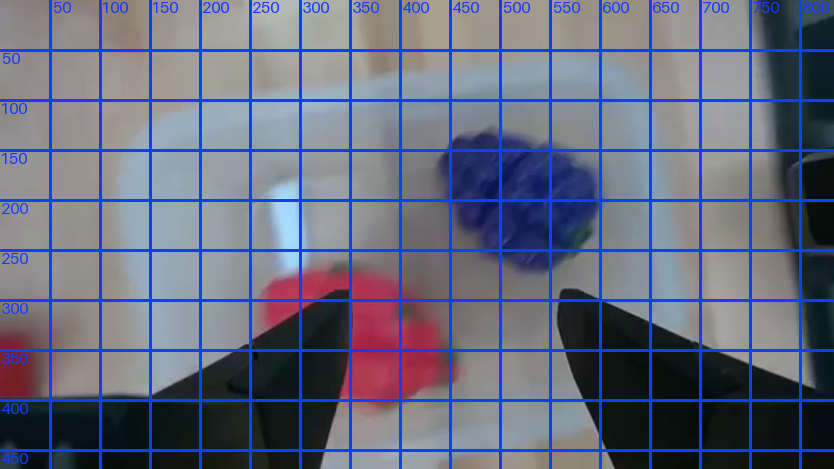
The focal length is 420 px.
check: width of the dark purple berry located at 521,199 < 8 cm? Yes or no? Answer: yes
